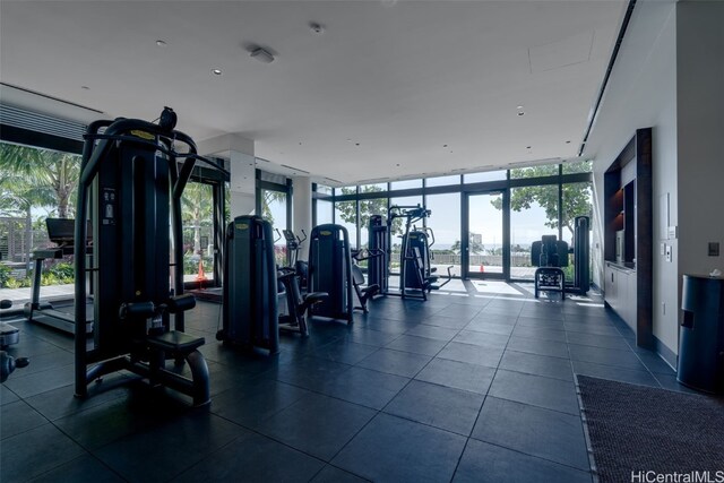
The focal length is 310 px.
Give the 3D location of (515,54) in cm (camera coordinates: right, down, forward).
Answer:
(181, -221, 368)

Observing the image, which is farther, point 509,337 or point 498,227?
point 498,227

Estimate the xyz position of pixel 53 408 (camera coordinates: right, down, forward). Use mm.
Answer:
(-2249, 1222, 2270)

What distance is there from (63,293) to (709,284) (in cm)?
952

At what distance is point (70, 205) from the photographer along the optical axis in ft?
24.8

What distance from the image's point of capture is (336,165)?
8930mm

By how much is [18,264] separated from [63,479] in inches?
259

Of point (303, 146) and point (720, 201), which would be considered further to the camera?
point (303, 146)

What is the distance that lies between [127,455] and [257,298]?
68.3 inches

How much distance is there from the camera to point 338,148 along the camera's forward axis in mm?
7402

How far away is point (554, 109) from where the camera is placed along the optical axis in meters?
5.14

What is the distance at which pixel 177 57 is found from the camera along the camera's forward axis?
12.1ft

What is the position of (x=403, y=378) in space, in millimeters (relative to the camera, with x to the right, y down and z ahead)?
(366, 1213, 2756)

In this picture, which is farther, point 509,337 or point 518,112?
point 518,112

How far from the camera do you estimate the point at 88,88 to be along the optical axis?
4.41 meters

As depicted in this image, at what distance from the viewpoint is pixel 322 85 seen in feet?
14.4

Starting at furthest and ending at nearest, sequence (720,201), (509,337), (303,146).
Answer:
1. (303,146)
2. (509,337)
3. (720,201)

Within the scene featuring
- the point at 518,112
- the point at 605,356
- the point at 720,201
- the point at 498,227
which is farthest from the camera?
the point at 498,227

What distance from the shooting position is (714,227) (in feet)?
8.91

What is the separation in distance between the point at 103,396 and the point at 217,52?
3.62m

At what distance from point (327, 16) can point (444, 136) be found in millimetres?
4011

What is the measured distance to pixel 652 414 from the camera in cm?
216

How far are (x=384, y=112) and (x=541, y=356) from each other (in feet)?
14.0
